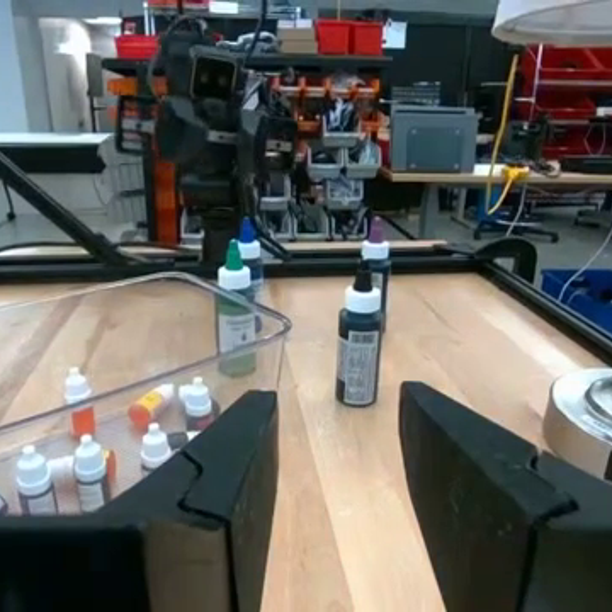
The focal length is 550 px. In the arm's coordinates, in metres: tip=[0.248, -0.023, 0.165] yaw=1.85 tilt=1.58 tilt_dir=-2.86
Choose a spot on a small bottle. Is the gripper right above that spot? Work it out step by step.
Small bottle: pixel (361, 320)
Where the gripper would land: below the picture
Offset right in the picture: about 0.045 m
Offset up in the picture: about 0.291 m
Picture right, in the arm's axes = (cos(yaw), sin(yaw)) = (cos(1.85), sin(1.85)) = (-0.276, 0.961)
Picture up, in the arm's axes = (-sin(yaw), cos(yaw)) = (-0.961, -0.276)
Move = offset right * picture right + offset up * picture up = 0.045 * (-0.276, 0.961) + 0.291 * (-0.961, -0.276) = (-0.292, -0.037) m
New position = tip + move = (0.248, -0.023) + (-0.292, -0.037) = (-0.044, -0.060) m
Length of the move = sqrt((-0.292)^2 + (-0.037)^2) = 0.294 m
Lined up (within 0.02 m)? 0.294 >= 0.02, so no
